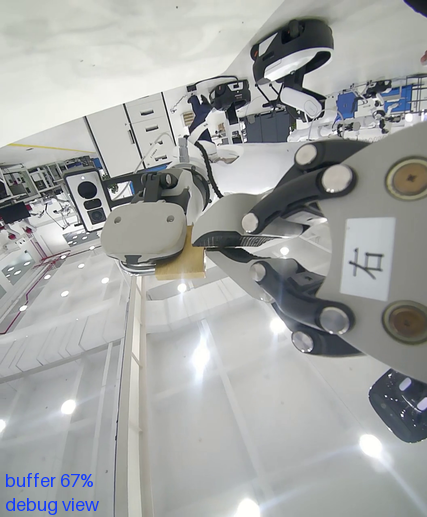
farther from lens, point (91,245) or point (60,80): point (91,245)
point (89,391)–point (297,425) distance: 3.9 m
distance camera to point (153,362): 3.9 m
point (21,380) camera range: 3.9 m
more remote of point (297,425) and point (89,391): point (89,391)
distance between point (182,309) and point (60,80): 4.5 m
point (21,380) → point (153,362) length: 3.0 m
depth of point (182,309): 4.5 m
